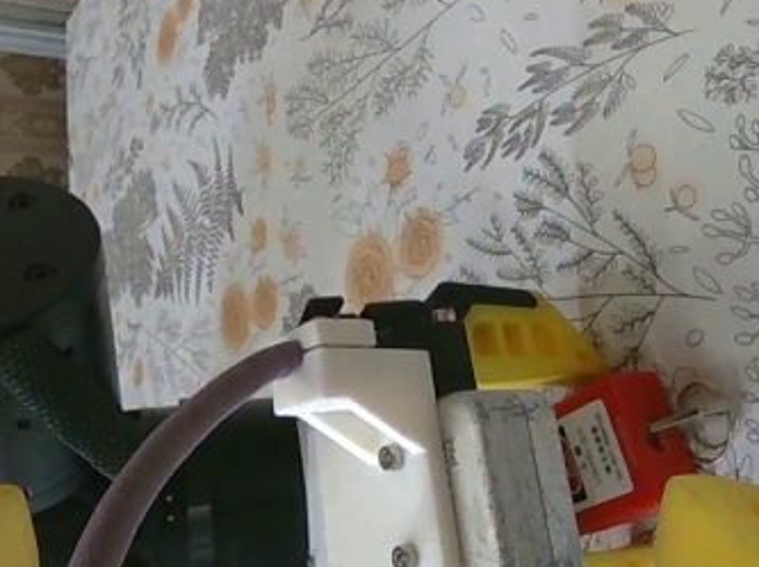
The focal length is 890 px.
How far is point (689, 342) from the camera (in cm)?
26.3
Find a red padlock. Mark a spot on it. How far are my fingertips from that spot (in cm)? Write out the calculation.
Where the fingertips would meet: pixel (346, 522), depth: about 9.3 cm
Red padlock: pixel (625, 447), depth: about 25.4 cm
Forward = object depth - fingertip depth = 25.4 - 9.3 = 16.1 cm
Right of the fingertips: about 8.2 cm
Down from the fingertips: about 4.0 cm
Straight-line distance = sqrt(forward^2 + right^2 + down^2) = sqrt(16.1^2 + 8.2^2 + 4.0^2) = 18.5 cm
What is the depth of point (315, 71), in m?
0.467
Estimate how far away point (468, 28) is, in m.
0.360
